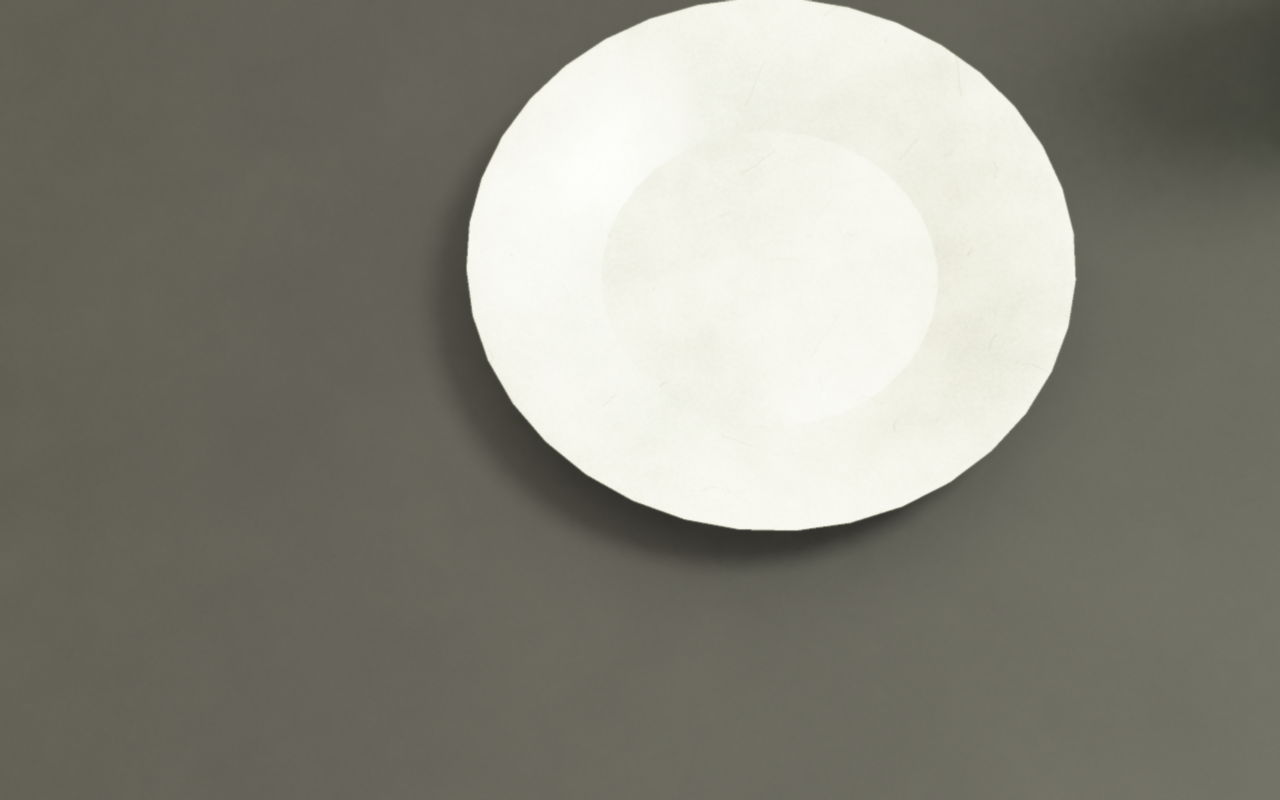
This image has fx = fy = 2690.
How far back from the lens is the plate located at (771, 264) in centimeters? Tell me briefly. Depth: 72.5 cm.
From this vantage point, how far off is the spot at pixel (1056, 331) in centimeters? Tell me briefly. About 70.0 cm.
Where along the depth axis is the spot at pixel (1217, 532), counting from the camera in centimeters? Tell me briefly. Its depth is about 69.3 cm.
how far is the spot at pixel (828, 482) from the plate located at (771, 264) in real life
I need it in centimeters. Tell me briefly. Looks like 7.0 cm.
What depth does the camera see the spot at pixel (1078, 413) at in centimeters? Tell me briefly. Looks like 70.8 cm.
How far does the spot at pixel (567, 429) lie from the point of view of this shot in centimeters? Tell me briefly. Depth: 69.2 cm.
